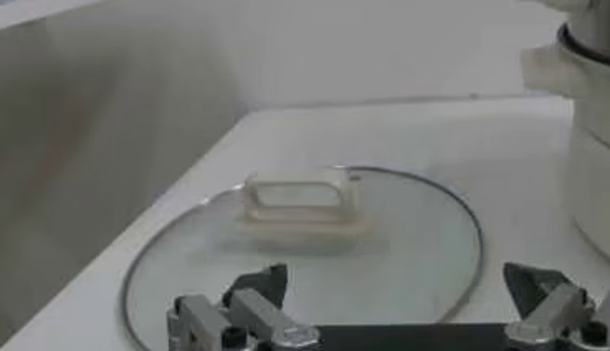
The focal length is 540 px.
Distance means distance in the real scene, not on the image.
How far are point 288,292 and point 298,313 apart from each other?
0.088 ft

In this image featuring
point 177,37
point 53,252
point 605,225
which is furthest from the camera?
point 53,252

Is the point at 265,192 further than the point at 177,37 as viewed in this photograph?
No

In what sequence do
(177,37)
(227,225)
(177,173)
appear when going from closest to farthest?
(227,225) < (177,37) < (177,173)

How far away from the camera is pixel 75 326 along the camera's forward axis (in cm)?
41.6

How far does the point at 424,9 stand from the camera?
0.68m

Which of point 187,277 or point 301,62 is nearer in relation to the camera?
point 187,277

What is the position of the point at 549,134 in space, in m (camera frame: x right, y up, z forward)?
(0.272, 0.045, 0.575)

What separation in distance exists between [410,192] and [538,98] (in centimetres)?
29.1

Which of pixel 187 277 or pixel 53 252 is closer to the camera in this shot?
pixel 187 277

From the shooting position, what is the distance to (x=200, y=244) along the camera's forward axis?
48.7 centimetres

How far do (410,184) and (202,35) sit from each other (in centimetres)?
40.5

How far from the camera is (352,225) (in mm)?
420

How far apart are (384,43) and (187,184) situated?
0.31 m

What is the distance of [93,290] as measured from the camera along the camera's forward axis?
454mm

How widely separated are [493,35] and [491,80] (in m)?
0.06

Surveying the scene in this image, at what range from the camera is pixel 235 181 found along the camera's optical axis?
59.4cm

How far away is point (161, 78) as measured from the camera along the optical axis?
815 millimetres

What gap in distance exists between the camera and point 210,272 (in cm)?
44.5

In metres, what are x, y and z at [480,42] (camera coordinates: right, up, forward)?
(0.228, 0.173, 0.677)

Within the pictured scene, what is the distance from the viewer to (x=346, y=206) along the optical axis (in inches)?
16.37

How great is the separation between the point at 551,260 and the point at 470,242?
0.203ft

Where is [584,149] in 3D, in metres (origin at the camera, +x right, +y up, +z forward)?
(0.199, 0.018, 0.366)
